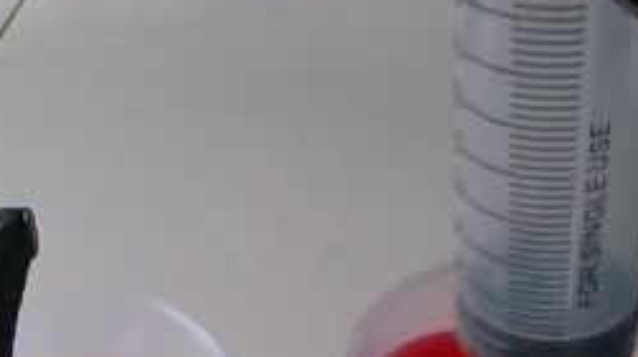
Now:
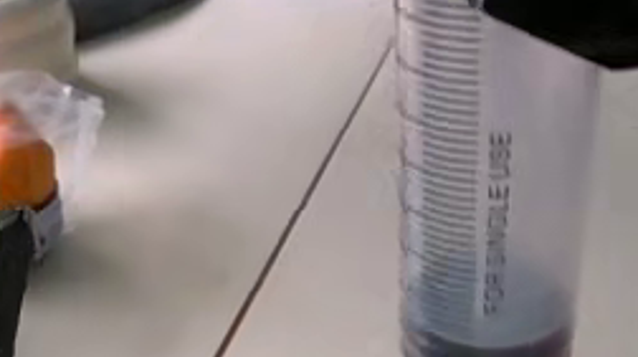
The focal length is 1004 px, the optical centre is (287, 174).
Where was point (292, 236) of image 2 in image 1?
out of view
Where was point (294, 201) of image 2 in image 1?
out of view
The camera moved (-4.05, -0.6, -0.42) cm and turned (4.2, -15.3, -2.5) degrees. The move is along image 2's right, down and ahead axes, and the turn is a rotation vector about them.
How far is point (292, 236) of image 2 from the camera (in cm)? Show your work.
Match in image 1: out of view, so can't triangulate
Depth ≈ 46.8 cm
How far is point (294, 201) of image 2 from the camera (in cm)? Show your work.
Match in image 1: out of view, so can't triangulate
Depth ≈ 49.4 cm
